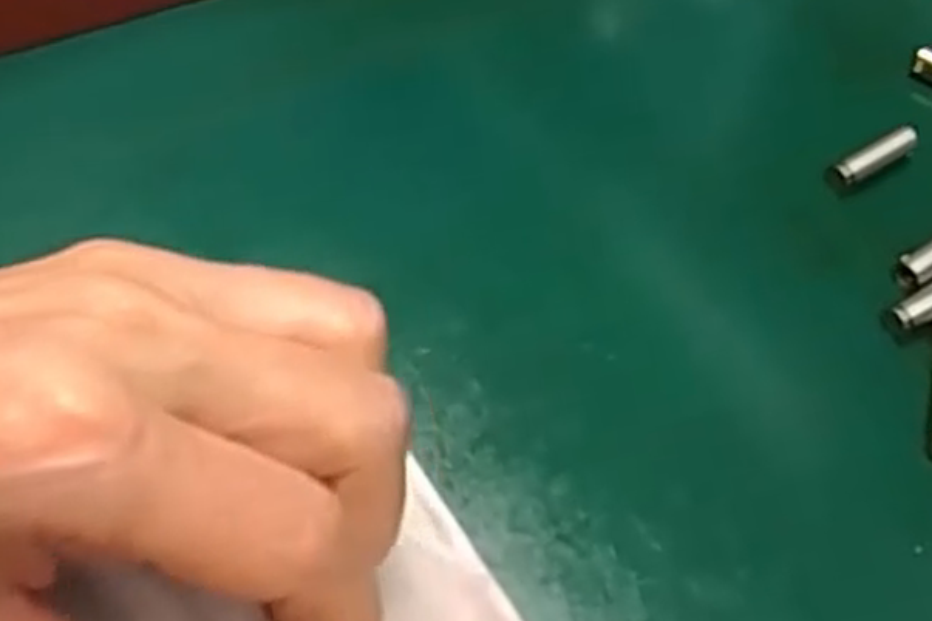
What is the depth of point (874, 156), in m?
0.27
